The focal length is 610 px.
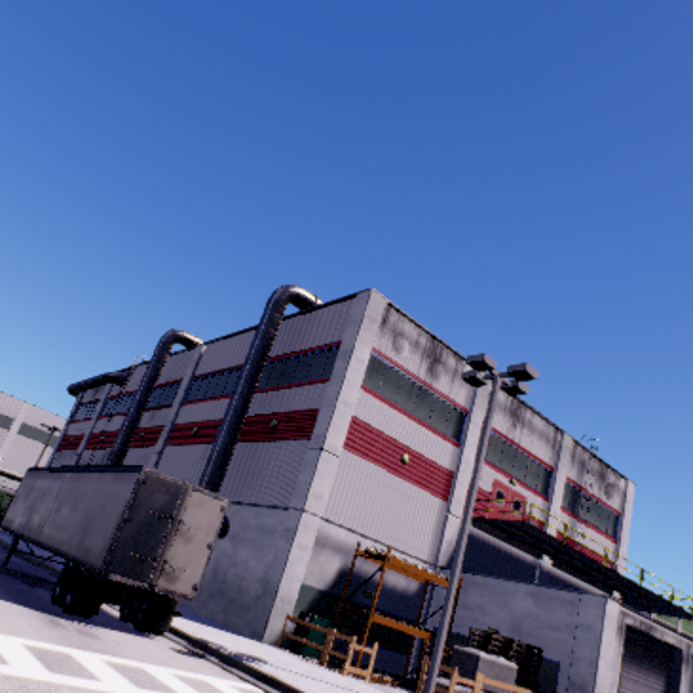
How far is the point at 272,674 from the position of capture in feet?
43.2

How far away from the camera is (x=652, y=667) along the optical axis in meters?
23.3

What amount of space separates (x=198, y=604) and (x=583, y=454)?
24.0m

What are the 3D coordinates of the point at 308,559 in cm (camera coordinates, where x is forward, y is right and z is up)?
(2264, -144, -826)

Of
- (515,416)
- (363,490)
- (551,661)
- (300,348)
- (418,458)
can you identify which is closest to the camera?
(551,661)

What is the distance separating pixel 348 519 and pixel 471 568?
8.27m

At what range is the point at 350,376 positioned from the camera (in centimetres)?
2531

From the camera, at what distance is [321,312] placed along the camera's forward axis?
2969cm

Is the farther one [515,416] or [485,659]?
[515,416]

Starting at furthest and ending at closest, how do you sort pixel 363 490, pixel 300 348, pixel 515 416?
pixel 515 416, pixel 300 348, pixel 363 490

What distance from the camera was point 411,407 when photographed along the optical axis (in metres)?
27.8

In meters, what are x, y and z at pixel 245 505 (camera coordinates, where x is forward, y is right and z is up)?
(26.33, -4.44, -7.21)

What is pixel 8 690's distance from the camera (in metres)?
6.97

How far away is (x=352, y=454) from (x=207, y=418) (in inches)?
461

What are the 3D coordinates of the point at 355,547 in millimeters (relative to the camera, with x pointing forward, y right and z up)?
(24423, 403, -8431)

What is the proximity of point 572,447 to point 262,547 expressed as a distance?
67.9 ft

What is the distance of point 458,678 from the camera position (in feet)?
51.3

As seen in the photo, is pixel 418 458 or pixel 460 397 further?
pixel 460 397

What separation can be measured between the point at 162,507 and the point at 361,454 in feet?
37.6

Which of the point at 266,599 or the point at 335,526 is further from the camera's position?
the point at 335,526

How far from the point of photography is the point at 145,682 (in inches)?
384

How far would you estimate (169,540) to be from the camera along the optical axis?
49.3ft

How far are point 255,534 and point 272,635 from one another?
14.9ft
